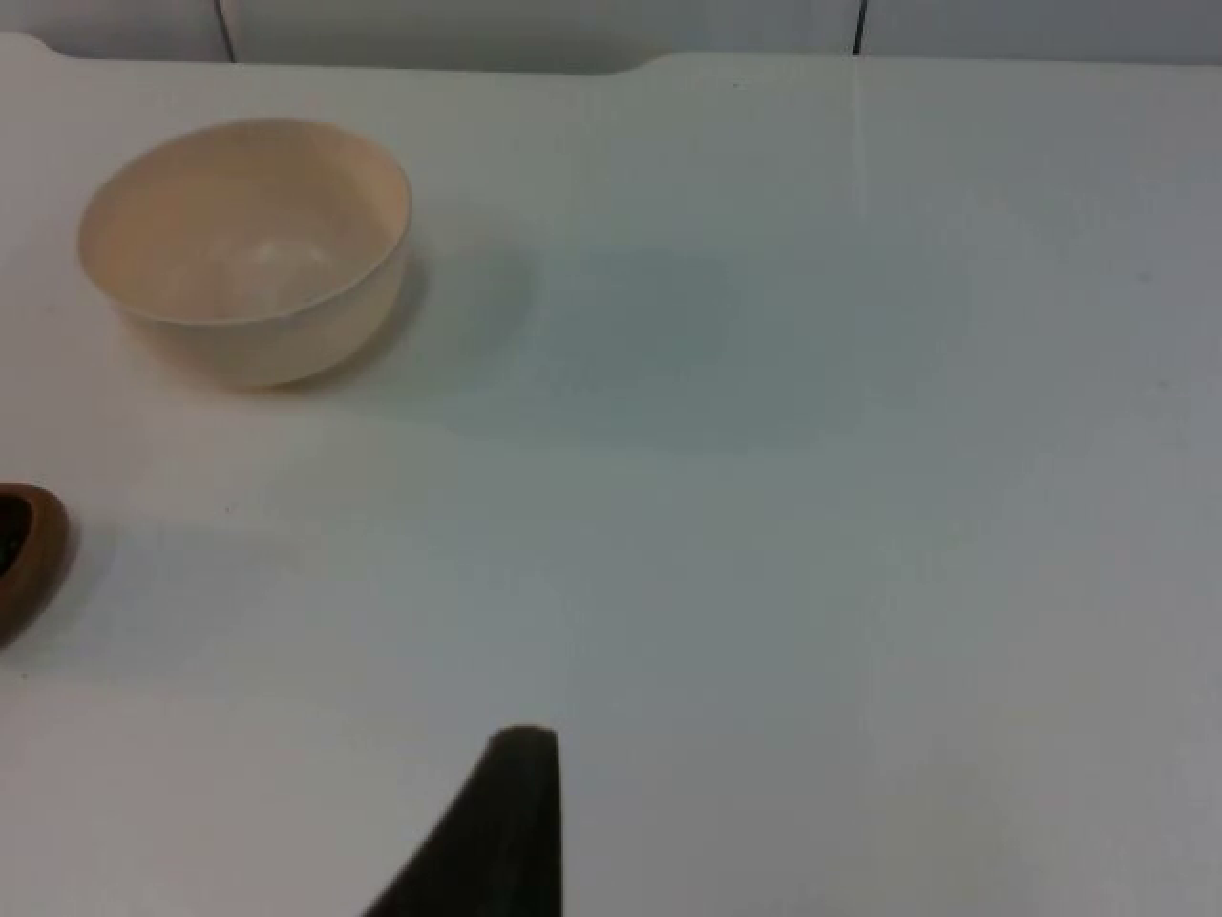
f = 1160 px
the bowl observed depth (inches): 23.2
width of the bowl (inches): 5.6
